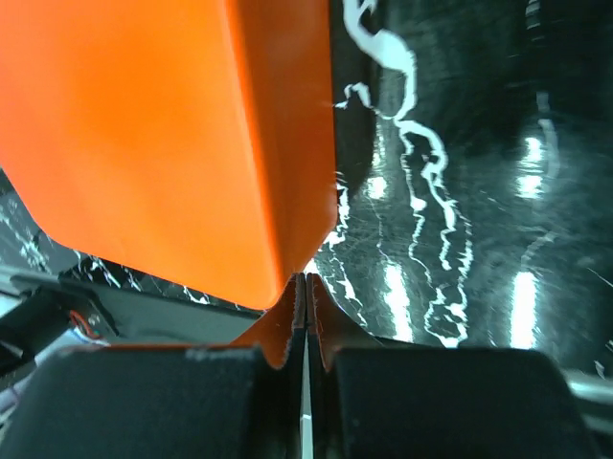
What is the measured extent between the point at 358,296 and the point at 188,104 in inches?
6.19

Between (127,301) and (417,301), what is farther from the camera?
(127,301)

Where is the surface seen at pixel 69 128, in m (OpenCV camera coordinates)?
(-0.106, -0.046, 0.163)

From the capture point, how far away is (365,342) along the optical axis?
7.8 centimetres

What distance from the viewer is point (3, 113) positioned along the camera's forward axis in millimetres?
182

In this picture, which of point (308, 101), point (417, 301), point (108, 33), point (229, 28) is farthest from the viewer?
point (417, 301)

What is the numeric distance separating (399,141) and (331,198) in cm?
4.6

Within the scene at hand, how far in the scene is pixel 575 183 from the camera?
0.146m

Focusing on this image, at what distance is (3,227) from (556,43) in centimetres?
56.0

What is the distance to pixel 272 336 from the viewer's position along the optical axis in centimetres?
8.4

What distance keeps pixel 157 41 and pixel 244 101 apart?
0.110ft

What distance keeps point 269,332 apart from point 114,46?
0.110 metres

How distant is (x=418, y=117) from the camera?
0.159 meters

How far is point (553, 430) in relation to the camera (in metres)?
0.029

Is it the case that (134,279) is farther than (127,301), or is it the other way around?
(127,301)

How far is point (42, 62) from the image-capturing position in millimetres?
148

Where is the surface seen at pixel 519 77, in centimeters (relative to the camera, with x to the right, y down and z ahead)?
(7.6, -5.7, 13.5)

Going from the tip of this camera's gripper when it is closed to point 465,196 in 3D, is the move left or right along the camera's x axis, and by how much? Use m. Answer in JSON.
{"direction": "right", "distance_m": 0.072}

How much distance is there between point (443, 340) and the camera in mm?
226

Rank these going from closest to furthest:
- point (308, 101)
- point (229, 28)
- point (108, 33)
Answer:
1. point (229, 28)
2. point (108, 33)
3. point (308, 101)

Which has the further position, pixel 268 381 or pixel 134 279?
pixel 134 279

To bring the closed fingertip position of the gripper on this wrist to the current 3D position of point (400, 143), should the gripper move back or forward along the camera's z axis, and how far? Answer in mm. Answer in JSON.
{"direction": "forward", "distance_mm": 20}

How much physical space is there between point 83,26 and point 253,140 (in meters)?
0.072

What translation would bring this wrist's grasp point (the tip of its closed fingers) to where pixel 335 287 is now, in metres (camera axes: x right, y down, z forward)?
(0.018, 0.015, 0.093)

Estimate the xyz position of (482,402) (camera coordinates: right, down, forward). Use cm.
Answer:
(1.4, 1.4, 3.0)

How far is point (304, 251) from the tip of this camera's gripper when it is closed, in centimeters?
2.7

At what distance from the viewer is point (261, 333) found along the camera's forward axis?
3.38 inches
